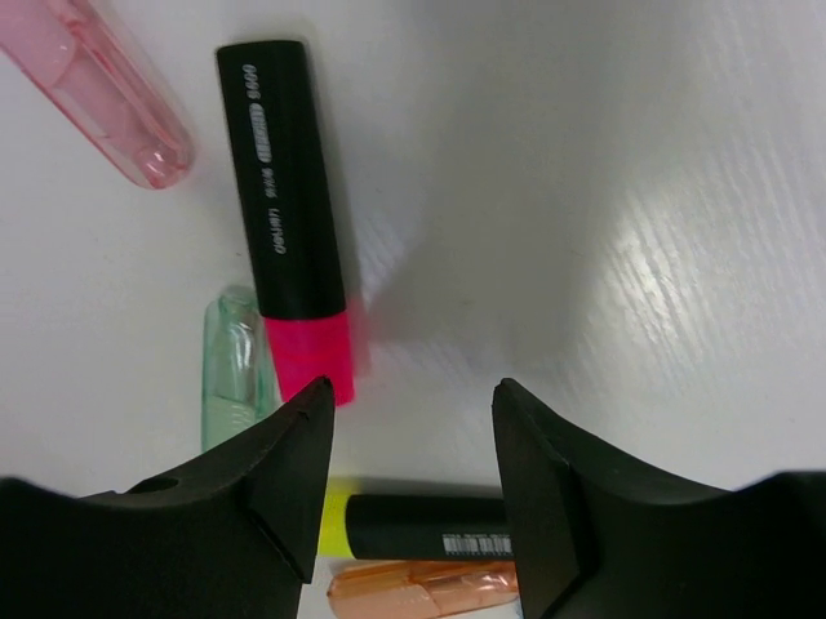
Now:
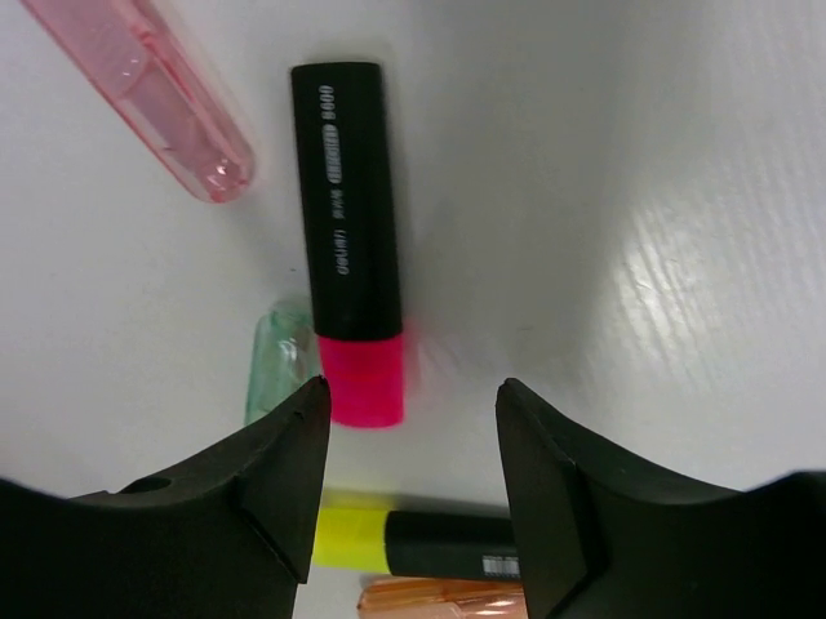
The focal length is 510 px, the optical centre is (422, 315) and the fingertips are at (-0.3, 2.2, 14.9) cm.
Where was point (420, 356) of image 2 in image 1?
[367, 335]
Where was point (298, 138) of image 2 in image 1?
[228, 119]
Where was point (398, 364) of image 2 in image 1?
[345, 342]
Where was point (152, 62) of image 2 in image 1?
[81, 49]
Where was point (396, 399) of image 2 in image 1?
[346, 377]
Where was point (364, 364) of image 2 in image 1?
[309, 342]
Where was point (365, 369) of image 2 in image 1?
[311, 347]
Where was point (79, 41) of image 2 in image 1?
[8, 31]
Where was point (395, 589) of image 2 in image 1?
[365, 575]
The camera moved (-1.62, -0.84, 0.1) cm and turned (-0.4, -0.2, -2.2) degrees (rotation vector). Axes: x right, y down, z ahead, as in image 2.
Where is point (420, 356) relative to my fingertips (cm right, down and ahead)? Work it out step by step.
In image 1: (367, 335)
Lens distortion: small
Without the rotation = (367, 335) rotated by (0.4, 0.2, 2.2) degrees = (368, 329)
Disparity in x = 368 - 420 = -52 px
Pixels from centre = 368 - 422 = -54 px
Depth = (focal length · move right - pixels from centre · move ahead) / disparity = (510 · (-1.62) - (-54) · 0.1) / (-52) = (-826.2 - (-5.4)) / (-52) = -820.8 / (-52) = 15.8 cm
Right of the camera = (x - centre x) · depth / focal length = (420 - 422) · 15.8 / 510 = -0.1 cm
Down from the camera = (y - centre y) · depth / focal length = (356 - 315) · 15.8 / 510 = 1.3 cm
From the fingertips = (right, down, depth) - fingertips = (-0.1, 1.3, 15.8) - (-0.3, 2.2, 14.9) = (0.2, -0.9, 0.9) cm
If I closed now, would that point be between the fingertips? maybe
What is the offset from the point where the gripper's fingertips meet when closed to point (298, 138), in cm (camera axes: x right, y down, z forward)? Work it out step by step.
In image 1: (228, 119)
Lens distortion: small
Without the rotation = (228, 119) rotated by (0.4, 0.2, 2.2) degrees = (237, 108)
Disparity in x = 237 - 298 = -61 px
Pixels from centre = 237 - 422 = -185 px
Depth = (focal length · move right - pixels from centre · move ahead) / disparity = (510 · (-1.62) - (-185) · 0.1) / (-61) = (-826.2 - (-18.5)) / (-61) = -807.7 / (-61) = 13.2 cm
Right of the camera = (x - centre x) · depth / focal length = (298 - 422) · 13.2 / 510 = -3.2 cm
Down from the camera = (y - centre y) · depth / focal length = (138 - 315) · 13.2 / 510 = -4.6 cm
From the fingertips = (right, down, depth) - fingertips = (-3.2, -4.6, 13.2) - (-0.3, 2.2, 14.9) = (-2.9, -6.8, -1.7) cm
If I closed now, would that point be between the fingertips? no
